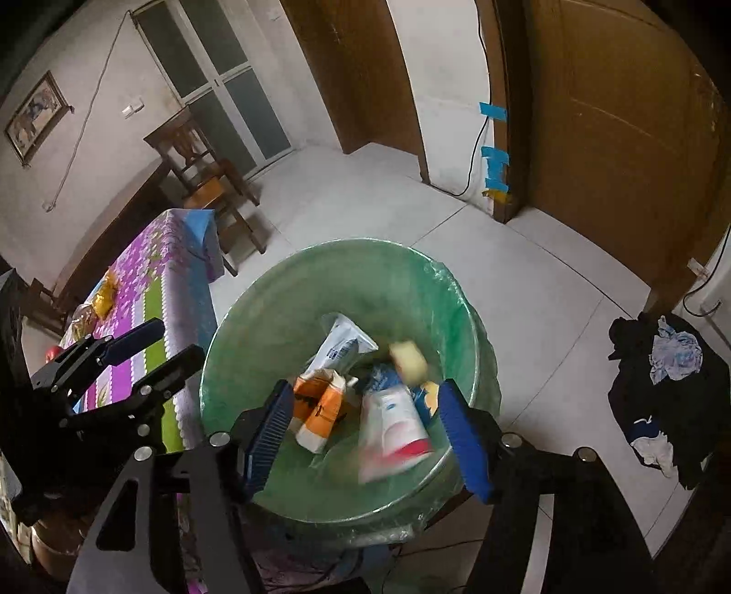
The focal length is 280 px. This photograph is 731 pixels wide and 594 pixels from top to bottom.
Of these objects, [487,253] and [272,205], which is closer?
[487,253]

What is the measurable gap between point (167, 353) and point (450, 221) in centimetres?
129.4

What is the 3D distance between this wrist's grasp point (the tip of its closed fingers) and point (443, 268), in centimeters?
12.3

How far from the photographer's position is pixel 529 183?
1103 millimetres

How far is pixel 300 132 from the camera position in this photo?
2.225 meters

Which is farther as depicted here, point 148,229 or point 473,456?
point 148,229

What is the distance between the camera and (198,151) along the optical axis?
68.82 inches

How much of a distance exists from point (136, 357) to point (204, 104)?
8.007ft

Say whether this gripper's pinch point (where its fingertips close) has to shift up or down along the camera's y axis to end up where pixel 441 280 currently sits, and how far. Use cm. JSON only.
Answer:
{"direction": "up", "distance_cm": 5.8}

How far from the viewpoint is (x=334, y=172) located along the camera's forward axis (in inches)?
73.20

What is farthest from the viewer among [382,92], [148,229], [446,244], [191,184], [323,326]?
[191,184]

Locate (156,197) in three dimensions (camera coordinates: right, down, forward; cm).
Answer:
(-157.1, -84.9, 156.3)

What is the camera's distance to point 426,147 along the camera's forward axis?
125.6 centimetres

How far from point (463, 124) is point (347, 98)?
1.177 metres

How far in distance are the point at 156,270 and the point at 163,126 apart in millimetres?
2061

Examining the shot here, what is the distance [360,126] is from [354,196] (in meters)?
0.797

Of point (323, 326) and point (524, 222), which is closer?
point (323, 326)

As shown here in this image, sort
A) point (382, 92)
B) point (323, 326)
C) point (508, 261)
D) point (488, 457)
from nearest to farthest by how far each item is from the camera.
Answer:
point (488, 457) < point (323, 326) < point (508, 261) < point (382, 92)

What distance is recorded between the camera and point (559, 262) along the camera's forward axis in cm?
98.1

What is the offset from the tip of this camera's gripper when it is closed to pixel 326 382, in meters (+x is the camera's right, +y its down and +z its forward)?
(-0.041, 0.040, 0.158)

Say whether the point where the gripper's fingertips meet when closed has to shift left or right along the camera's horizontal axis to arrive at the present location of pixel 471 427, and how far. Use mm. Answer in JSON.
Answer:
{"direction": "right", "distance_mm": 35}

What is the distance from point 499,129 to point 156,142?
2.298m

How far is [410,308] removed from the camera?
28.8 centimetres

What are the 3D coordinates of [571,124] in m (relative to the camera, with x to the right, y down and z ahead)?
(0.821, -0.729, 0.690)

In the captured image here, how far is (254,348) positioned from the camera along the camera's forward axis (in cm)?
27.8

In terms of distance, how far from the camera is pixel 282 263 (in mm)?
260

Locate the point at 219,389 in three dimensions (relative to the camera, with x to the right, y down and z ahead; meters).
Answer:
(-0.137, 0.076, 0.234)
